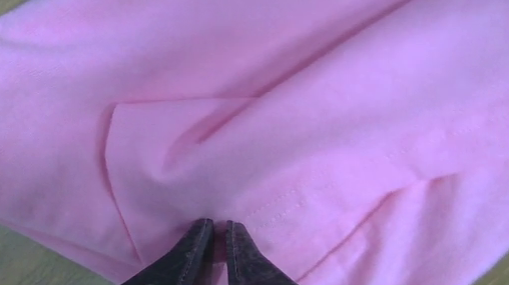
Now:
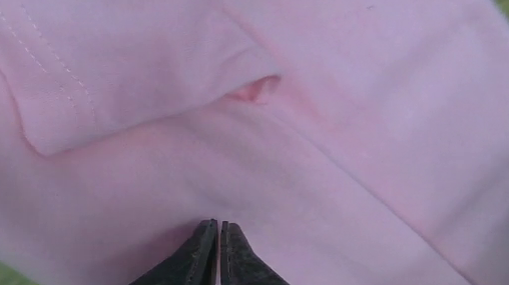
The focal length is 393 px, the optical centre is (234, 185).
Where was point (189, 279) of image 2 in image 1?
on the gripper
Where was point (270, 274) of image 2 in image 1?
on the gripper
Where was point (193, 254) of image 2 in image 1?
on the gripper
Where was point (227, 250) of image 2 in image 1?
on the gripper
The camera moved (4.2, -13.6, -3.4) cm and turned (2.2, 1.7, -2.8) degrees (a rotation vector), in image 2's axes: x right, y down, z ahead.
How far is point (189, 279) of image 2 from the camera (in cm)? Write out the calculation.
Same point in image 1: it moves with the camera, so can't triangulate
Depth by eye ≈ 8.9 cm
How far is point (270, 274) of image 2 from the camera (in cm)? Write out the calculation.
Same point in image 1: it moves with the camera, so can't triangulate
Depth by eye ≈ 9.2 cm
